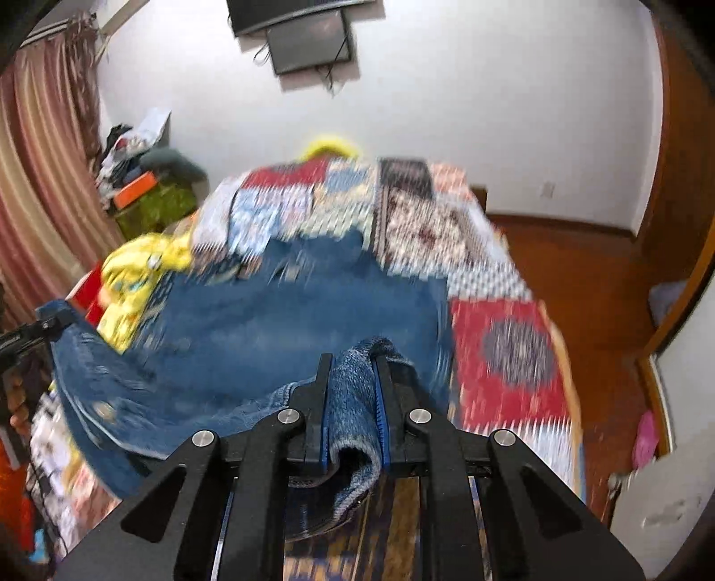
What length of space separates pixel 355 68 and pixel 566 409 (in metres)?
1.469

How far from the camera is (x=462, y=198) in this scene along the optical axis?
2.116 ft

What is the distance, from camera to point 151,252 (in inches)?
22.24

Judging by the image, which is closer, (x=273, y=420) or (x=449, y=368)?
(x=273, y=420)

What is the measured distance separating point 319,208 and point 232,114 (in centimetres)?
120.9

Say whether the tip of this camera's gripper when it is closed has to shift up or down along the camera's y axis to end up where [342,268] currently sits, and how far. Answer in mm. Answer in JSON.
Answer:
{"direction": "up", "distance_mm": 76}

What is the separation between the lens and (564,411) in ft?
0.752

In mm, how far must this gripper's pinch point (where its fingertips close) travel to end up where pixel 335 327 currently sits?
200

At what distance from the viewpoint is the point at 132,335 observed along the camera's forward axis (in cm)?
45.3

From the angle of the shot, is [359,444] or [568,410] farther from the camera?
[568,410]

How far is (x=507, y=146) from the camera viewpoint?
1120 mm

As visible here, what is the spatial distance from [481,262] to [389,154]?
1.093 meters

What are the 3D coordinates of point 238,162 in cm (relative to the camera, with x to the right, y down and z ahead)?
(-67.7, -81.4, 145.8)

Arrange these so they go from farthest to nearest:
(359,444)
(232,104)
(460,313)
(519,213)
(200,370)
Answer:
(519,213) → (232,104) → (460,313) → (200,370) → (359,444)

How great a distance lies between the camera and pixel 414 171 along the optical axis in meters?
0.661

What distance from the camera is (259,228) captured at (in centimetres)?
64.2

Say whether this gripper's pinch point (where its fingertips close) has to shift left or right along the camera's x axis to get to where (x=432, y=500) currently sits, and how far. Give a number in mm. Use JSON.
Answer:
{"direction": "right", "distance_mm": 17}

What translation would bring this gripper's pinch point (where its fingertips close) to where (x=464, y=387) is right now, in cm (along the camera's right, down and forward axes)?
(12.8, 6.6, 14.6)

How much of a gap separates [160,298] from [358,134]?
122.9 centimetres

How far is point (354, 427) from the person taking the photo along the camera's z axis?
0.248 ft

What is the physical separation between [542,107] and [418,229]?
123.8 centimetres

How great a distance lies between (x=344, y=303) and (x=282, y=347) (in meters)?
0.097

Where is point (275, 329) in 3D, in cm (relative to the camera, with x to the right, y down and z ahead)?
(-9.3, 4.3, 33.9)

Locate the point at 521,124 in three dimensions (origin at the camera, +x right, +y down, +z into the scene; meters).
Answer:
(0.887, -0.882, 1.007)

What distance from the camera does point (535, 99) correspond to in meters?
0.879

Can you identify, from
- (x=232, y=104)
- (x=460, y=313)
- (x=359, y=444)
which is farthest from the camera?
(x=232, y=104)

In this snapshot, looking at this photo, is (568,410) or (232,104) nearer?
(568,410)
